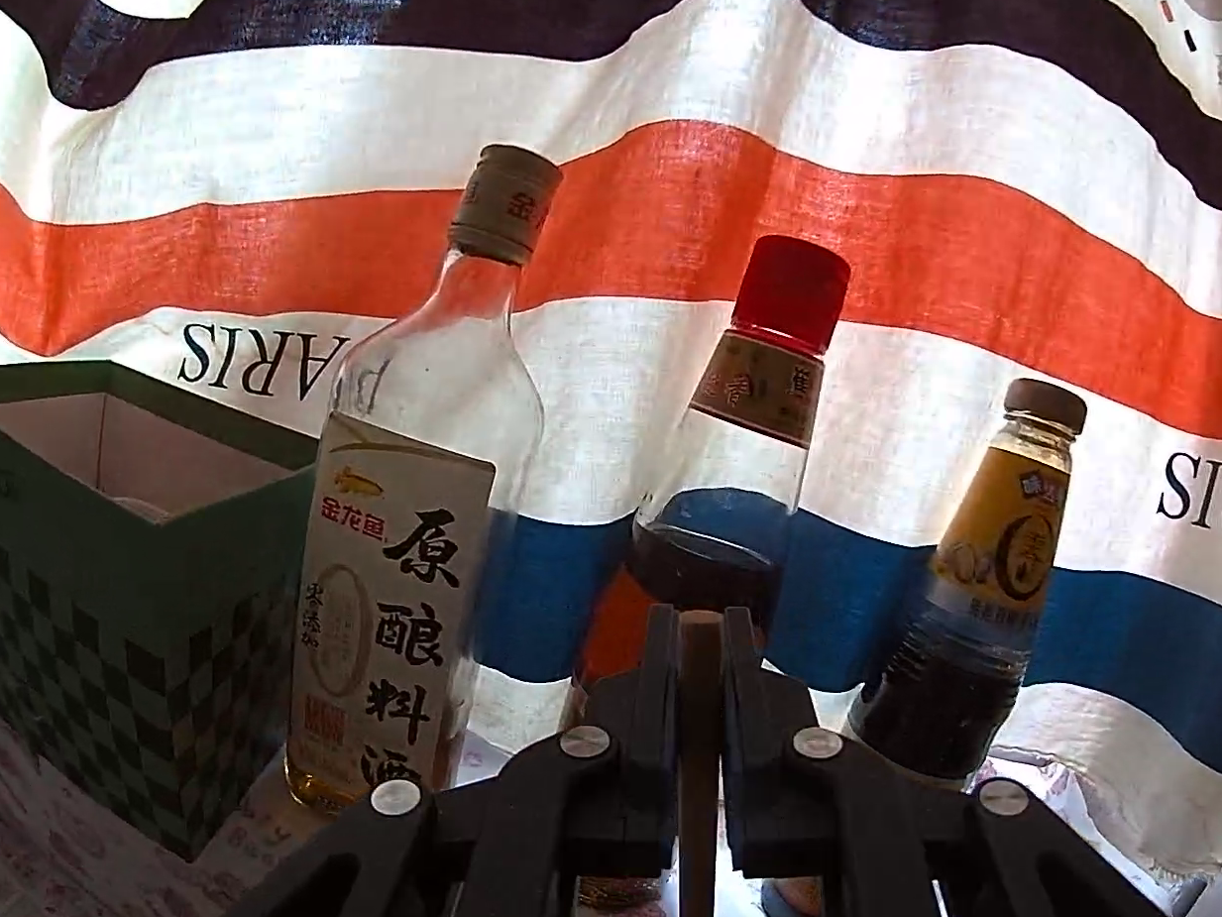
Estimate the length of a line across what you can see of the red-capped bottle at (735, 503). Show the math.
Real size ≈ 4.4 cm
Opposite edges: (663, 472), (787, 525)
Apparent size = √((787 − 663)² + (525 − 472)²) = 135 px
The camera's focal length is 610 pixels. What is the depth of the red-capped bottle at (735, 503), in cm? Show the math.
Distance = focal length × real size / apparent size = 610 × 4.4 / 135 = 19.9 cm
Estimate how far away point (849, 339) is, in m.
0.22
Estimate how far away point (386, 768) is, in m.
0.18
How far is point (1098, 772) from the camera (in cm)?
23.6
